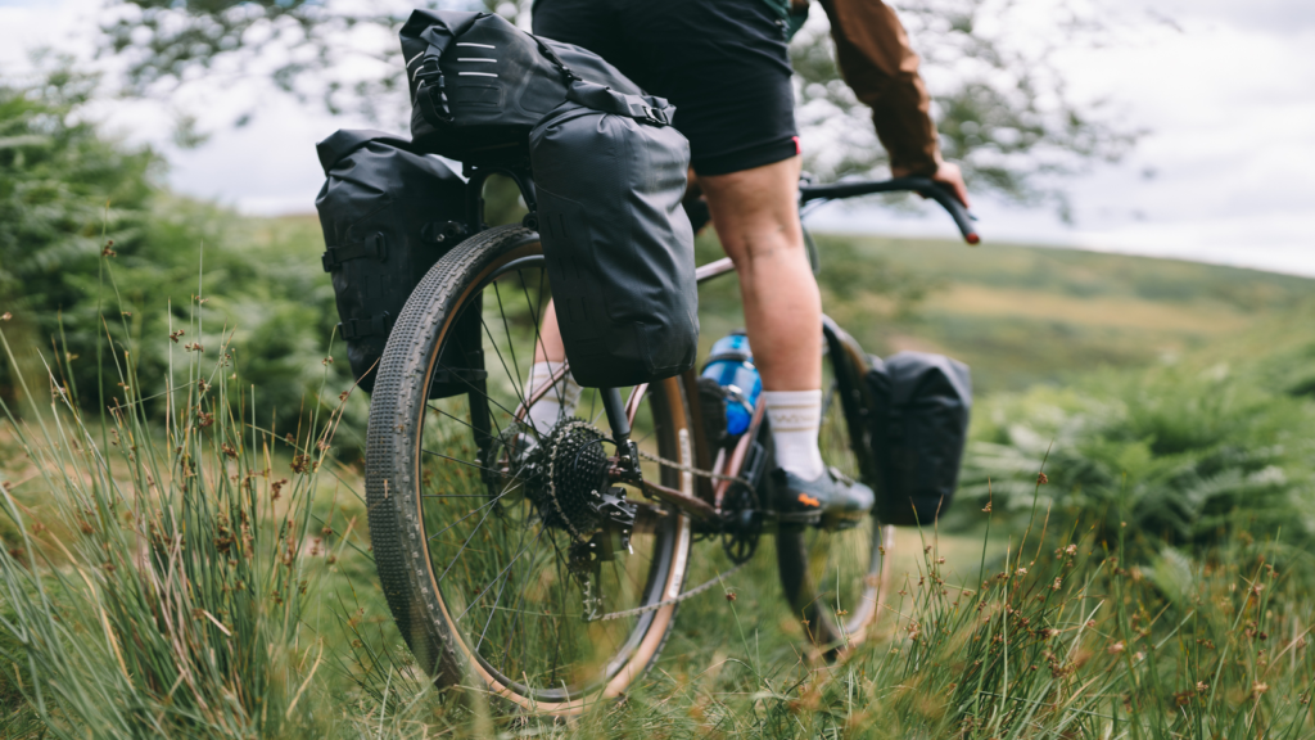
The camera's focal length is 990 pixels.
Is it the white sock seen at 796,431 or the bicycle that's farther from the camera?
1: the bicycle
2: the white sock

2

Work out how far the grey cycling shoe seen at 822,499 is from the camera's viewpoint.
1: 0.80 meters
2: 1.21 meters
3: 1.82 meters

3

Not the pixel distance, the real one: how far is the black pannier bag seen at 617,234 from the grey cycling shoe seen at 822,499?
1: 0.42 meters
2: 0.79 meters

2

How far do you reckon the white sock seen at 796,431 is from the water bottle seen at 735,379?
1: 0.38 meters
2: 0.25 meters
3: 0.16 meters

2

